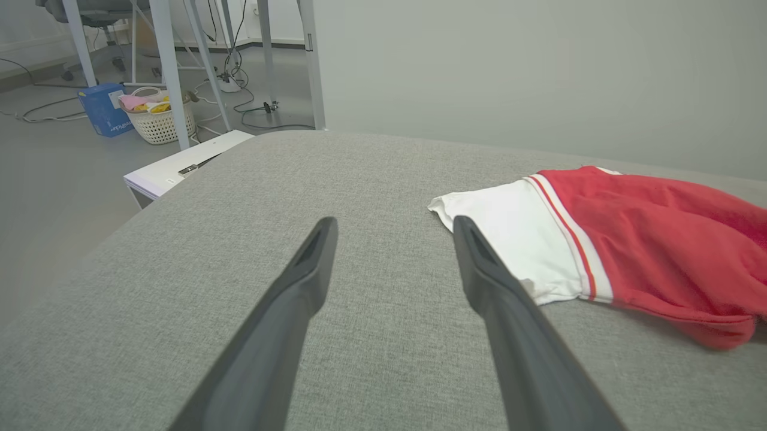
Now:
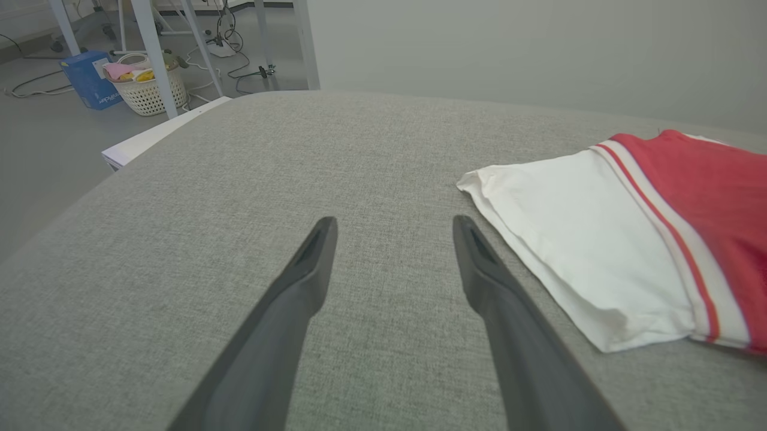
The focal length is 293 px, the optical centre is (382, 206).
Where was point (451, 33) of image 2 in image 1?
[437, 86]
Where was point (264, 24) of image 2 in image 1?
[271, 64]
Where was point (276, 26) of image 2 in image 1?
[278, 66]
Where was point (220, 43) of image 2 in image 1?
[227, 79]
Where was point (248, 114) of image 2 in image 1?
[276, 148]
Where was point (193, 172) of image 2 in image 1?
[240, 192]
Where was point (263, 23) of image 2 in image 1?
[270, 63]
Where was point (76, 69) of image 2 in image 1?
[92, 99]
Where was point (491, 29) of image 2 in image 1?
[469, 84]
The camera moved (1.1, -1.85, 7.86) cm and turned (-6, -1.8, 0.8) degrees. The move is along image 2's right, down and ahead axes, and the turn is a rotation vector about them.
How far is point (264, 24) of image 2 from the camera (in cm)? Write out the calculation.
Match in image 1: (271, 64)
Lens distortion: small
Without the rotation = (271, 64) rotated by (6, 1.8, -0.8) degrees = (273, 28)
Shift in x = 273 - 264 = 9 px, too small to triangulate
Depth by eye ≈ 129.8 cm
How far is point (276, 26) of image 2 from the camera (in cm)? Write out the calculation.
Match in image 1: (278, 66)
Lens distortion: small
Without the rotation = (278, 66) rotated by (6, 1.8, -0.8) degrees = (280, 30)
Shift in x = 280 - 276 = 4 px, too small to triangulate
Depth by eye ≈ 205.8 cm
